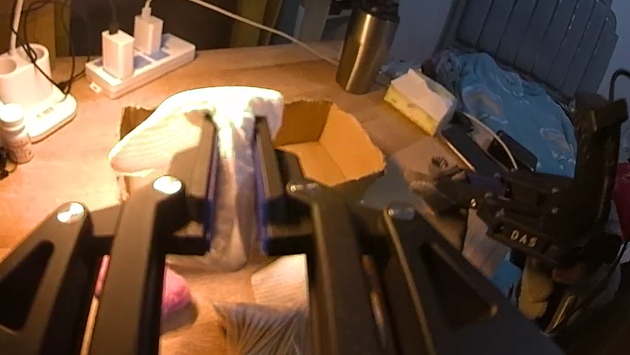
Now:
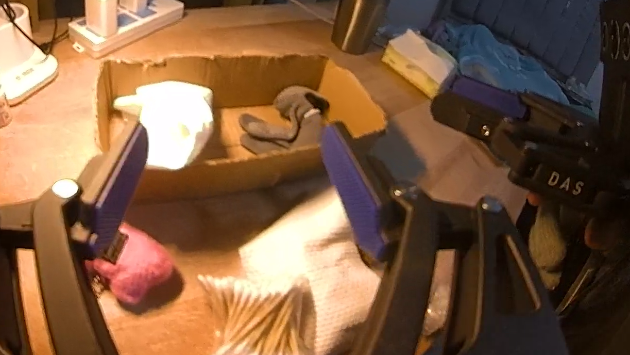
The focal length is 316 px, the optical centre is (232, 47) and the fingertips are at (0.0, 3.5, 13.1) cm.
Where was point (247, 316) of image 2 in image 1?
[258, 336]
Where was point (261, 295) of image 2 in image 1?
[270, 318]
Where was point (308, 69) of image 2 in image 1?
[314, 113]
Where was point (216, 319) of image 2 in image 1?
[229, 339]
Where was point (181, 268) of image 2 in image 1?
[197, 296]
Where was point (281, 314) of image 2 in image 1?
[287, 334]
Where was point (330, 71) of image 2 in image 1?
[334, 115]
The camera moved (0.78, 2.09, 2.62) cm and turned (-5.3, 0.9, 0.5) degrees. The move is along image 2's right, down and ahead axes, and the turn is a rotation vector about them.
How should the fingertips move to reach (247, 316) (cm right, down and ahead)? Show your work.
Same point in image 1: (258, 336)
Lens distortion: too large to triangulate
Depth by eye ≈ 14.3 cm
Right of the camera ≈ 0.9 cm
Down from the camera ≈ 16.6 cm
From the fingertips = (right, down, depth) − fingertips = (0.9, 16.6, 14.3) − (0.0, 3.5, 13.1) = (0.9, 13.1, 1.2) cm
Would closing now pinch that exact spot? no
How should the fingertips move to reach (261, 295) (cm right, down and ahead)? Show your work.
Same point in image 1: (270, 318)
Lens distortion: too large to triangulate
Depth by eye ≈ 15.3 cm
Right of the camera ≈ 1.8 cm
Down from the camera ≈ 15.6 cm
From the fingertips = (right, down, depth) − fingertips = (1.8, 15.6, 15.3) − (0.0, 3.5, 13.1) = (1.8, 12.1, 2.2) cm
Would closing now pinch that exact spot? no
